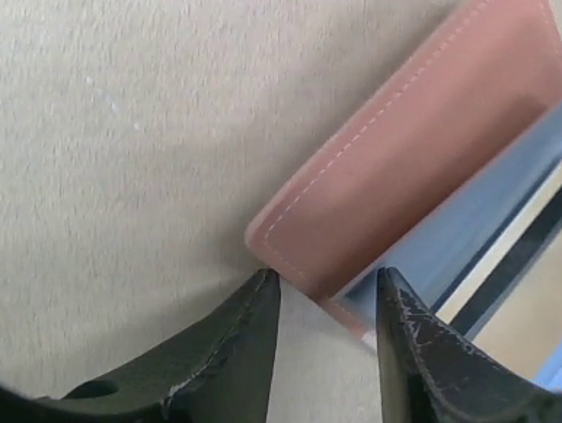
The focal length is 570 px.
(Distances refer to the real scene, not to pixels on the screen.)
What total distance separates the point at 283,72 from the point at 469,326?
0.098m

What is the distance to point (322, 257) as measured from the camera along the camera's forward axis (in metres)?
0.155

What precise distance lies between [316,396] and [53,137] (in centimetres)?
10.6

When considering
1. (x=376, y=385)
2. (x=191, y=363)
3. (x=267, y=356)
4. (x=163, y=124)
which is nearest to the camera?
(x=191, y=363)

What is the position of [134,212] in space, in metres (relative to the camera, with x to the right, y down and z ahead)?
(-0.036, 0.000, 0.148)

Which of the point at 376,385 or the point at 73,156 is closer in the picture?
the point at 73,156

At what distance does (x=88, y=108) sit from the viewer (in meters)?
0.139

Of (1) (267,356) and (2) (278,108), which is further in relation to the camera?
(2) (278,108)

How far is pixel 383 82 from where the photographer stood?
160 mm

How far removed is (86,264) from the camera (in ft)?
0.485

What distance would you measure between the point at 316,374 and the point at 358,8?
0.109 metres

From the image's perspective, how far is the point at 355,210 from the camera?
6.04 inches

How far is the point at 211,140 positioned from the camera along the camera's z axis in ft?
0.491

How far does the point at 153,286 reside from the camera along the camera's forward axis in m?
0.154

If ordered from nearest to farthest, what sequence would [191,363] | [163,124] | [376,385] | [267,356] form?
[191,363]
[267,356]
[163,124]
[376,385]

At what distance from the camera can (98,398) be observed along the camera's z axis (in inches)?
2.80

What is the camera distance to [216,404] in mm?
78

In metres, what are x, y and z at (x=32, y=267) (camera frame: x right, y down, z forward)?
(-0.058, 0.013, 0.144)

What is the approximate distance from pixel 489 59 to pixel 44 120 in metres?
0.116

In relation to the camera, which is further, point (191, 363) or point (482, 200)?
point (482, 200)

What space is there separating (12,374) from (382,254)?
3.87 inches

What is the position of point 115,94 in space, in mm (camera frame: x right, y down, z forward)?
(-39, -28, 140)
